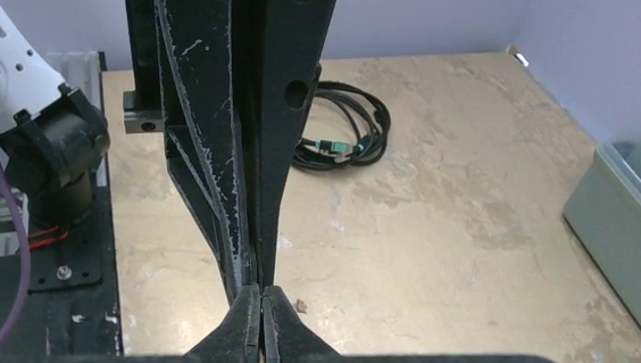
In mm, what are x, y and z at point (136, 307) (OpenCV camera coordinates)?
(-178, 123, 461)

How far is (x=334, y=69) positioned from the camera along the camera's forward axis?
2.628ft

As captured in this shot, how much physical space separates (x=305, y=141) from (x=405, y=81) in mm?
266

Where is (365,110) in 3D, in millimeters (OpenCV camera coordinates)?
(62, -101, 720)

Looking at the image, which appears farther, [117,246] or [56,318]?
[117,246]

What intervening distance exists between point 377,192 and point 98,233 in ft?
1.100

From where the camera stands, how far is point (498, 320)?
1.765 ft

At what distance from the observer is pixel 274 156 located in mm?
163

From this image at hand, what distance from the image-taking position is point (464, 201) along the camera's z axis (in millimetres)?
650

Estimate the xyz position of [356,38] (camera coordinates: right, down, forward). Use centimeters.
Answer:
(5.7, -23.8, 83.4)

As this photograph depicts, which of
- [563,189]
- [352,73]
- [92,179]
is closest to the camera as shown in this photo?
[92,179]

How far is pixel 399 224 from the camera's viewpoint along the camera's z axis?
1.977ft

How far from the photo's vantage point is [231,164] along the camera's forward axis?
0.157 m

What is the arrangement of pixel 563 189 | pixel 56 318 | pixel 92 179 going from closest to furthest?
1. pixel 56 318
2. pixel 92 179
3. pixel 563 189

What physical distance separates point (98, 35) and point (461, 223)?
22.12 inches

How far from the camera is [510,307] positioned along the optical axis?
1.812 ft

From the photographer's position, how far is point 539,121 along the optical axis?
0.808m

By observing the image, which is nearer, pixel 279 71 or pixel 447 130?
pixel 279 71

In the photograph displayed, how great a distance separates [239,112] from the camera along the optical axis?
159 millimetres

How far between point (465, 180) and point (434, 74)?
0.239 m

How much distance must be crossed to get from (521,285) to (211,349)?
1.814ft

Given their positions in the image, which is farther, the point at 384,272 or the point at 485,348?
the point at 384,272
